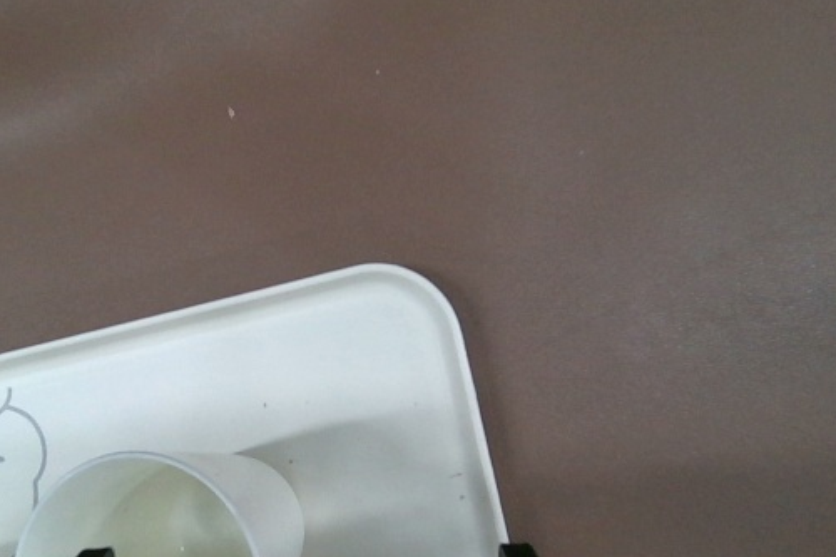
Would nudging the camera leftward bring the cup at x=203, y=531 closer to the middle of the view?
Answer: yes
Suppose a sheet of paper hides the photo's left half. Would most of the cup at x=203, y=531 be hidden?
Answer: yes
